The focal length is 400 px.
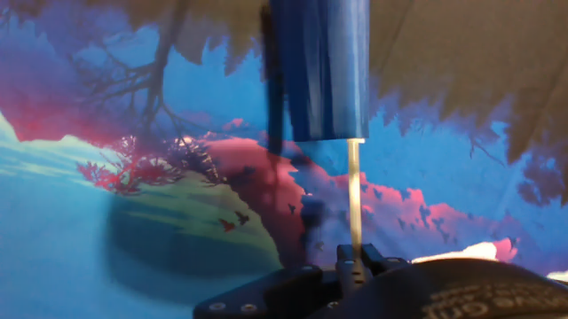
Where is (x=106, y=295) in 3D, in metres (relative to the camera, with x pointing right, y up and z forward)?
(-0.214, -0.157, 0.472)

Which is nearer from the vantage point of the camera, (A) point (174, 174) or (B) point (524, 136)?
(A) point (174, 174)

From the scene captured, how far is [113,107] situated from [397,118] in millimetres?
320

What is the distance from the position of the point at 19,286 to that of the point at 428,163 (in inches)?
19.62

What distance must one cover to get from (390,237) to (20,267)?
1.419 ft

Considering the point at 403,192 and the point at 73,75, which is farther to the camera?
the point at 403,192

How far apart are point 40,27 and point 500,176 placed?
1.806 ft

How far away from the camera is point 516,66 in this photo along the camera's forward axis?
48.1 cm

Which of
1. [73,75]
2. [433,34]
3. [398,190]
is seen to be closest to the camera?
[73,75]

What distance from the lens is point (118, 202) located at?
0.45 meters

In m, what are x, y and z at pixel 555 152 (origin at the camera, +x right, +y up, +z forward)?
(0.335, 0.011, 0.508)

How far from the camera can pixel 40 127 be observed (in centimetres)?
42.9

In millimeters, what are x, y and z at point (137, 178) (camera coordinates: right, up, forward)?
(-171, -19, 451)

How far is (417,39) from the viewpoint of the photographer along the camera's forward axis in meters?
0.46

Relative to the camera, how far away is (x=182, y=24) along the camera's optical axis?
1.398ft

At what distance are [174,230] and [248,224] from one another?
3.39 inches

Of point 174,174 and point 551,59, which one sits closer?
point 174,174

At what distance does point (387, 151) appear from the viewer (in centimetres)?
48.1

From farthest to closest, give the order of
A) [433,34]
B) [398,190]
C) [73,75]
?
[398,190], [433,34], [73,75]

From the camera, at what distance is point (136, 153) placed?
44.6 centimetres

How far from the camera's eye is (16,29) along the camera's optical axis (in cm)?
40.8

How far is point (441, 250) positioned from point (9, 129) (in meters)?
0.52

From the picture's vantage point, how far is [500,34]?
1.543ft
